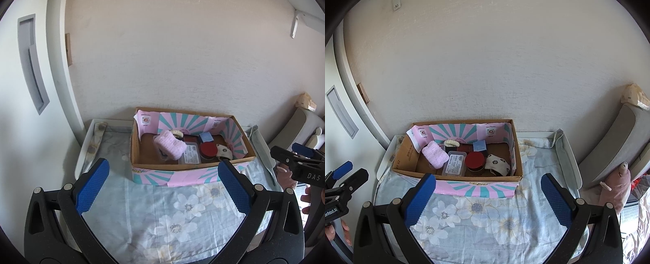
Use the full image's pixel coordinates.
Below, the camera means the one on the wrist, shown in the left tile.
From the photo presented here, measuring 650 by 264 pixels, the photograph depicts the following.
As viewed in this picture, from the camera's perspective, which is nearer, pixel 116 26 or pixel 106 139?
pixel 116 26

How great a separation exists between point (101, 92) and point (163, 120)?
0.628 ft

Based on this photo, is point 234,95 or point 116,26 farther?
point 234,95

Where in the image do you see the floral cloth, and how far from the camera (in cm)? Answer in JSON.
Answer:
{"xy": [174, 221], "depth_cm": 27.0}

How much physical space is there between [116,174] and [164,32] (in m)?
0.369

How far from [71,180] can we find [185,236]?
0.369 metres

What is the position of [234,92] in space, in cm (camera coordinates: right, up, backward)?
(22.4, 12.3, -34.7)

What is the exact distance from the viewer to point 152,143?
38.4cm

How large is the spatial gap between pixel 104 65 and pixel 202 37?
0.239 m

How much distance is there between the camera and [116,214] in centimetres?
25.6

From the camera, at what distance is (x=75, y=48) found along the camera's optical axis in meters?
0.203

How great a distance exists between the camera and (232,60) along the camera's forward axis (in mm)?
267

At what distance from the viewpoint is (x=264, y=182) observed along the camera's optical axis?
1.164ft

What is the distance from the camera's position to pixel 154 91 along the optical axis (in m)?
0.329

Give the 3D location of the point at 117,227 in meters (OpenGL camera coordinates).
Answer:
(-0.108, -0.232, -0.236)

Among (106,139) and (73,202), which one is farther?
(106,139)

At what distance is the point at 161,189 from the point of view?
0.316m

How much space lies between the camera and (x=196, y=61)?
27.4 cm
